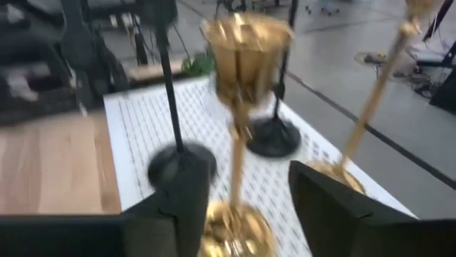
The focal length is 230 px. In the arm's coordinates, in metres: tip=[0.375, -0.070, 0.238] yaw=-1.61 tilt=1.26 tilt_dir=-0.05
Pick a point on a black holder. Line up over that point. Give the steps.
Black holder: at (274, 142)
Going straight down, the gripper lands at: (251, 169)
Offset right in the image ≈ 0.042 m
Offset up in the image ≈ 0.119 m
Image right, in the arm's axes = (cos(yaw), sin(yaw)) = (cos(-1.61), sin(-1.61)) = (-0.039, -0.999)
Image up, in the arm's axes = (-sin(yaw), cos(yaw)) = (0.999, -0.039)
Move = offset right × image right + offset up × image up = 0.042 × (-0.039, -0.999) + 0.119 × (0.999, -0.039) = (0.117, -0.047) m
New position = tip + move = (0.375, -0.070) + (0.117, -0.047) = (0.492, -0.117) m
Length of the move = √(0.117² + (-0.047)²) = 0.126 m
Lined up already (within 0.02 m)? 0.126 ≥ 0.02, so no
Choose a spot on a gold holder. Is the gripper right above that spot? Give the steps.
Gold holder: at (338, 173)
Going straight down, the gripper lands at: (251, 169)
Offset right in the image ≈ 0.090 m
Offset up in the image ≈ 0.064 m
Image right, in the arm's axes = (cos(yaw), sin(yaw)) = (cos(-1.61), sin(-1.61)) = (-0.039, -0.999)
Image up, in the arm's axes = (-sin(yaw), cos(yaw)) = (0.999, -0.039)
Move = offset right × image right + offset up × image up = 0.090 × (-0.039, -0.999) + 0.064 × (0.999, -0.039) = (0.060, -0.092) m
New position = tip + move = (0.375, -0.070) + (0.060, -0.092) = (0.435, -0.162) m
Length of the move = √(0.060² + (-0.092)²) = 0.110 m
Lined up (within 0.02 m)? 0.110 ≥ 0.02, so no
